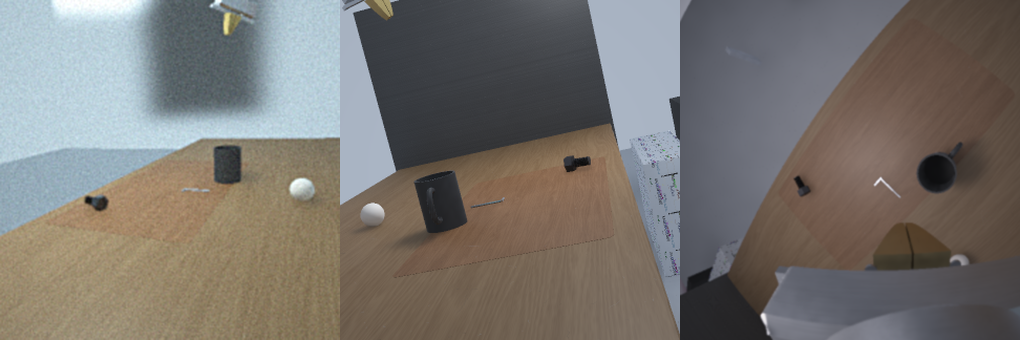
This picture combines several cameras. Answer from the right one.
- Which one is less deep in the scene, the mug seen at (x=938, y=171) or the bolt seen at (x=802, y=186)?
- The mug, I think.
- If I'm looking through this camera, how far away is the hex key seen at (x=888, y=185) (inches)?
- About 20.2 in.
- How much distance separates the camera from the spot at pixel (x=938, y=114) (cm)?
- I'd estimate 45.0 cm.
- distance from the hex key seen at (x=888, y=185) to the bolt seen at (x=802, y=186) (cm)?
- About 23.3 cm.
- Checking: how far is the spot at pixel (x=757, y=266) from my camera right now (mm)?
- Its depth is about 780 mm.
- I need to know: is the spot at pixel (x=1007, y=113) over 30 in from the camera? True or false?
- False
